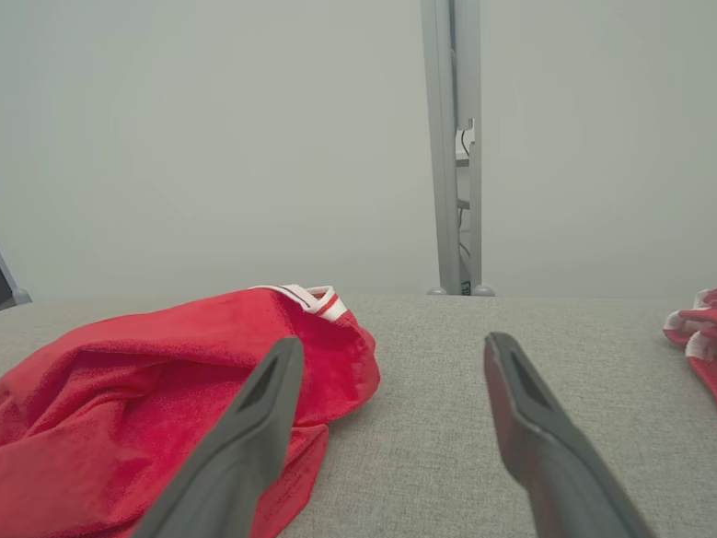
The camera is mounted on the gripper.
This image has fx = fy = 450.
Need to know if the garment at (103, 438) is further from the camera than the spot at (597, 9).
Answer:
No
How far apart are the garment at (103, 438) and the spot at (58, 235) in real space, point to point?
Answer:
91 cm
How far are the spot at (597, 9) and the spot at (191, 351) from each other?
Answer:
62 cm
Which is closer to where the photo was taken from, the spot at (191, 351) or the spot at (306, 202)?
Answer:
The spot at (191, 351)
